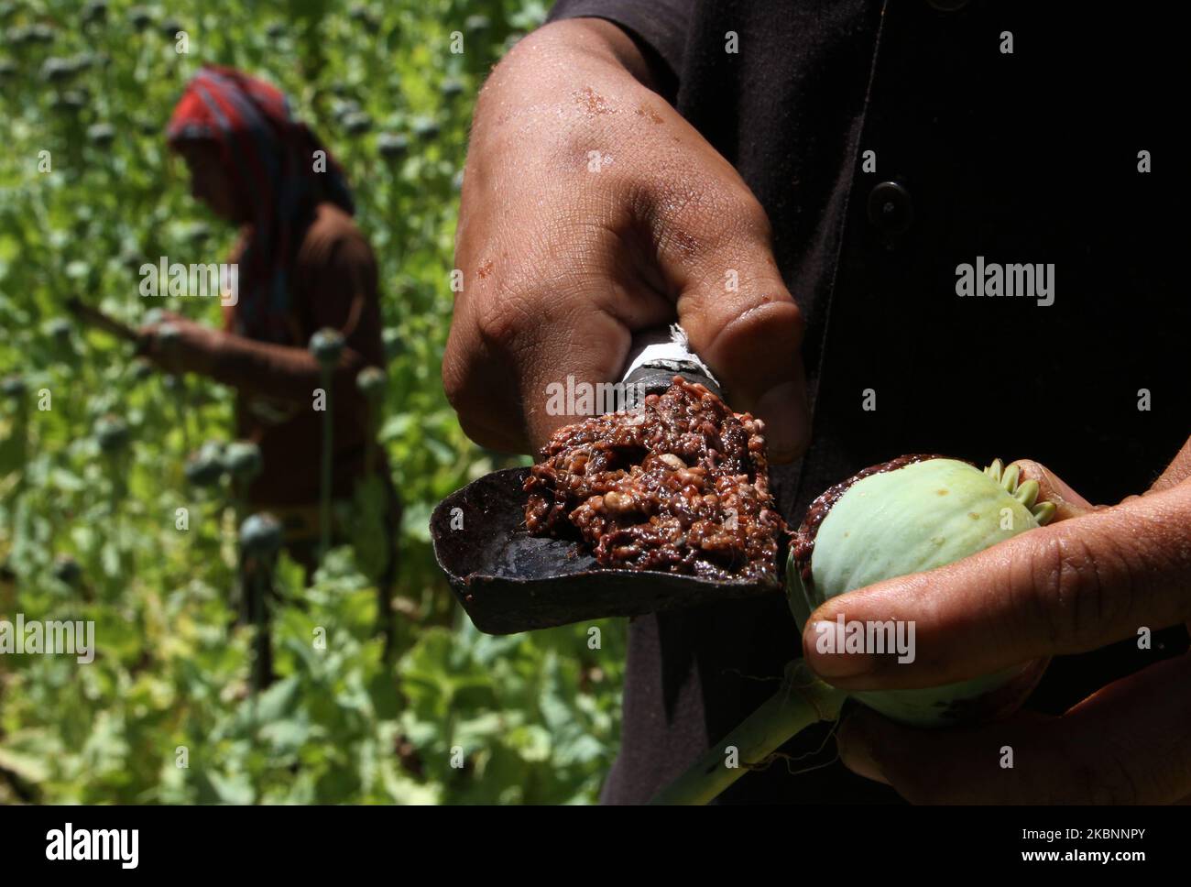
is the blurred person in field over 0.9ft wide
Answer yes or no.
yes
